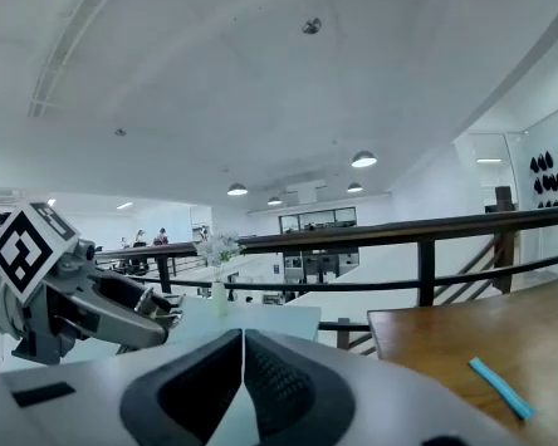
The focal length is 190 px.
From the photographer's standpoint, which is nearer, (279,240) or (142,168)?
(279,240)

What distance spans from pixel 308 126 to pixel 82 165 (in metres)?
4.301

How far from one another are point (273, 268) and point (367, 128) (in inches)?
233.34

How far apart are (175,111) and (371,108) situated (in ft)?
11.677

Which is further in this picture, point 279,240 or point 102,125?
point 102,125

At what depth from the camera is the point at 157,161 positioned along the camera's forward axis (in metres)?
3.120

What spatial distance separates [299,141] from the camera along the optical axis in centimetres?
417.3

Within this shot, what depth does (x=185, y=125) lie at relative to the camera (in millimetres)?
2809

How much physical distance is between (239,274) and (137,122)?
6452 millimetres

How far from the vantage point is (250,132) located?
11.824 ft

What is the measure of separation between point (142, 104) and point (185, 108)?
66.4 centimetres

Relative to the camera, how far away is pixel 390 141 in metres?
4.157

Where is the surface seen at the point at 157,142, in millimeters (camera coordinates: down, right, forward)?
(-1459, -2071, 2789)

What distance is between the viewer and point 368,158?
3547mm

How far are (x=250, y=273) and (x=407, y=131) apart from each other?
22.540ft

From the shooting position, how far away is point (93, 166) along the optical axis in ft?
7.475

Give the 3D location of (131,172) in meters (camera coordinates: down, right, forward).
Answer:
(-1.012, -2.754, 2.902)

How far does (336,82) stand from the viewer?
2.804m

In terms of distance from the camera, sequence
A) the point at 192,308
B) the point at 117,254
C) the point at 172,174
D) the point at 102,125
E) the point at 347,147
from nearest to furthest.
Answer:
the point at 192,308, the point at 117,254, the point at 102,125, the point at 172,174, the point at 347,147

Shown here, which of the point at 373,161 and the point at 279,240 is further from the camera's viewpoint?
the point at 373,161

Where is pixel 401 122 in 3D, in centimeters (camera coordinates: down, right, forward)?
(-203.0, 252.5, 341.1)

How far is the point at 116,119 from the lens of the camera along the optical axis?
6.584ft

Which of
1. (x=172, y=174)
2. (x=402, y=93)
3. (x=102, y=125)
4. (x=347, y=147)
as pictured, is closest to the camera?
(x=102, y=125)
